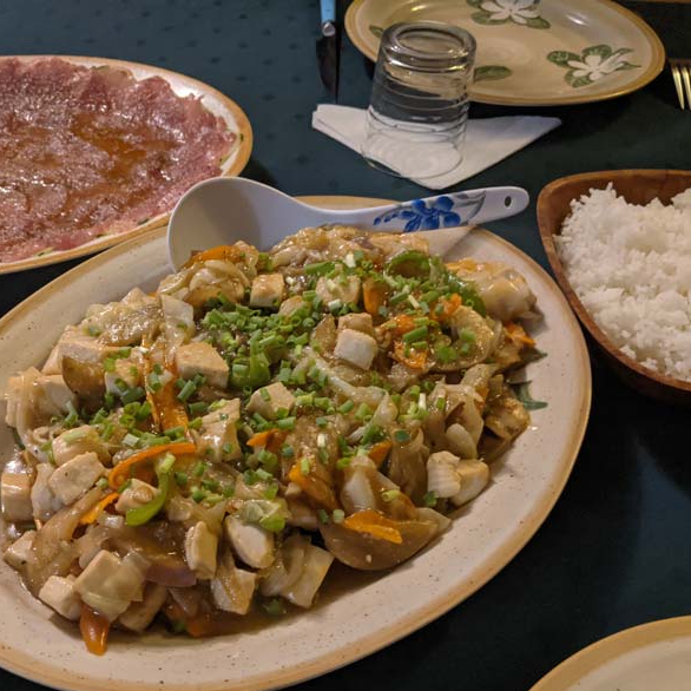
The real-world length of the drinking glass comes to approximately 10.2 cm.
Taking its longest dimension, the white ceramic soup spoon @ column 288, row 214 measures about 19.9 cm.
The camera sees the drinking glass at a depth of 66.0 cm.
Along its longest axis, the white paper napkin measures 16.7 cm.
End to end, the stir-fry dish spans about 25.9 cm.
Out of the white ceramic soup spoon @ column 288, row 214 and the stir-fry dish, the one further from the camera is the white ceramic soup spoon.
